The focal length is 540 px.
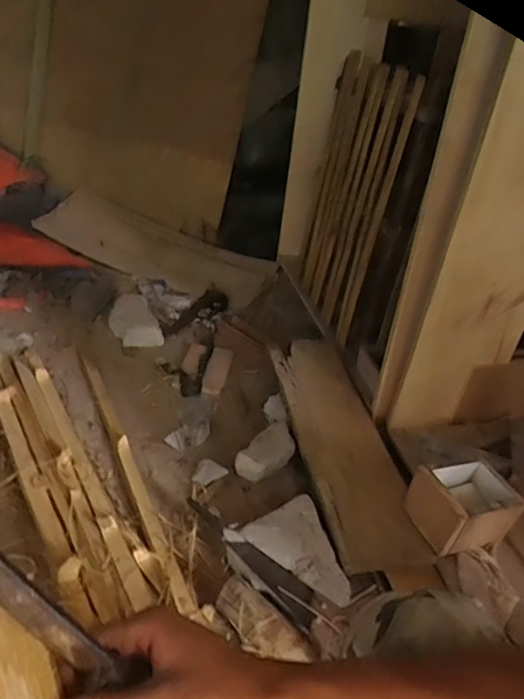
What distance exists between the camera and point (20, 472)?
107.0cm

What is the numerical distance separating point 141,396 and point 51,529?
0.42 meters

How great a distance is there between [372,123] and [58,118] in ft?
4.33

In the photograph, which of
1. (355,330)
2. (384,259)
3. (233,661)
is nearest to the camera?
(233,661)

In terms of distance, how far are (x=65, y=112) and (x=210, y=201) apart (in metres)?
0.63

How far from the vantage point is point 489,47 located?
805 millimetres

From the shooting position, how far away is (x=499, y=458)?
111.7cm

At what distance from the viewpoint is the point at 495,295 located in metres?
1.13

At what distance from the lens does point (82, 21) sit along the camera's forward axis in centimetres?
191.1

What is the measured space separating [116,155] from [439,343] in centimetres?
146.8

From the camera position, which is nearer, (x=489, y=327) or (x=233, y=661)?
(x=233, y=661)

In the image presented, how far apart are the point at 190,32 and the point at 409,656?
200.1 cm

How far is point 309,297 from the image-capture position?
5.339ft

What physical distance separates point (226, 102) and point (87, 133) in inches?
21.83

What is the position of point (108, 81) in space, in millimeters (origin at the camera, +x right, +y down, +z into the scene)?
(-558, -975, 1951)

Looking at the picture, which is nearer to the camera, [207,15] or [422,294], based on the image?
[422,294]

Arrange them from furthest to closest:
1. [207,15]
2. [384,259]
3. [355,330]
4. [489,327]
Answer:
[207,15], [355,330], [384,259], [489,327]

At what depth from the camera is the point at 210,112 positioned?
77.08 inches

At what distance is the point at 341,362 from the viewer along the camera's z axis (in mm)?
1316

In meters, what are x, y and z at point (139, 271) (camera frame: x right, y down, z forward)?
(-0.433, -0.276, 1.892)

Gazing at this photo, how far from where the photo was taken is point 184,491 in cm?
107.9

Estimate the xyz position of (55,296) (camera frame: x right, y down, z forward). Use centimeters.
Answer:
(-64.3, -16.5, 166.8)

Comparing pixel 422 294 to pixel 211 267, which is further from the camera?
pixel 211 267
